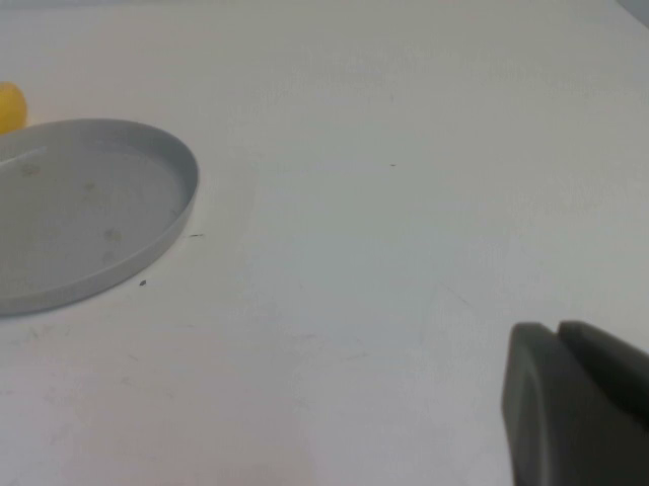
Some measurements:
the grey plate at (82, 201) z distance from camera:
15.3 in
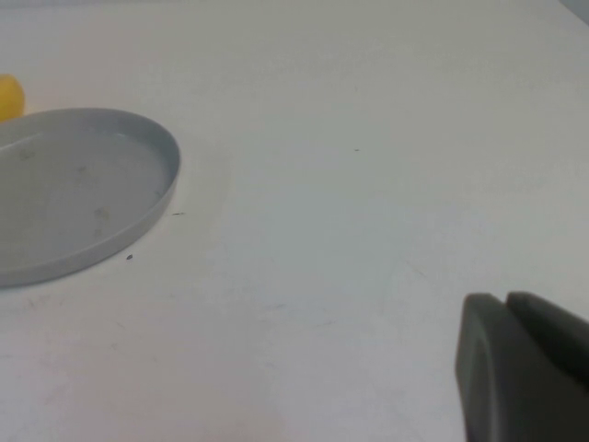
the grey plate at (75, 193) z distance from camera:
15.0 in
